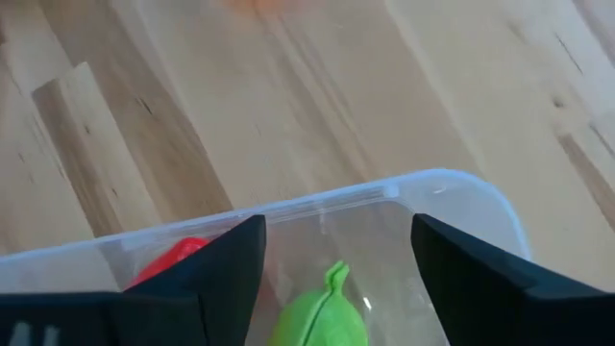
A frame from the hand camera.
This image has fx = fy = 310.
The camera is separated from pixel 564,291 by fifty-six millimetres.
Pixel 545,133 lies at roughly one hundred sixty-nine millimetres from the camera.
Seen from the camera, pixel 28,156 lies at a depth of one hundred ninety-seven millimetres.
Measured from the camera, pixel 476,141 is one hundred seventy-two millimetres away.
Measured in 3D, the distance from pixel 175,226 to pixel 210,236 is twenty-three millimetres.
Relative to the camera, pixel 358,172 sits at a depth of one hundred seventy-seven millimetres.
